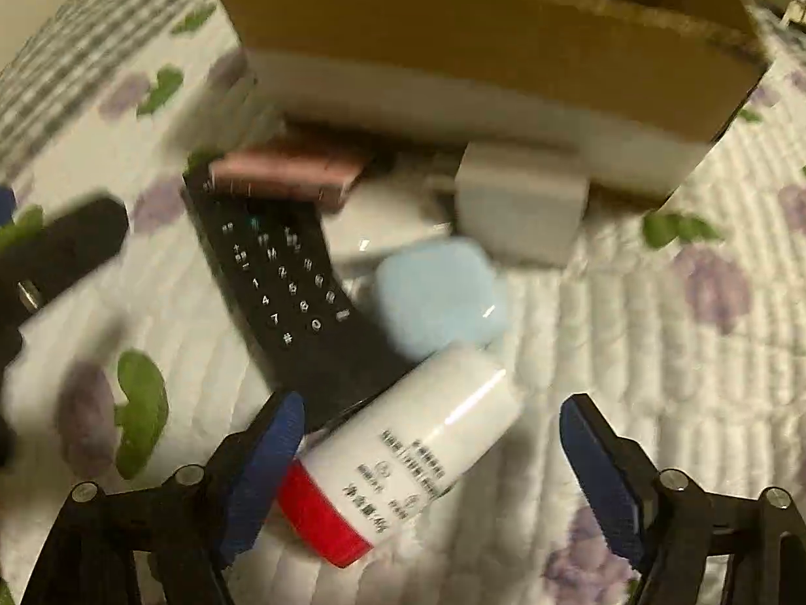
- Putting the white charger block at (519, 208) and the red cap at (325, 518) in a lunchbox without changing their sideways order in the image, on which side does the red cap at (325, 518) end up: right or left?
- Left
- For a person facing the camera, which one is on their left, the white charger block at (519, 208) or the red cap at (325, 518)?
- The white charger block
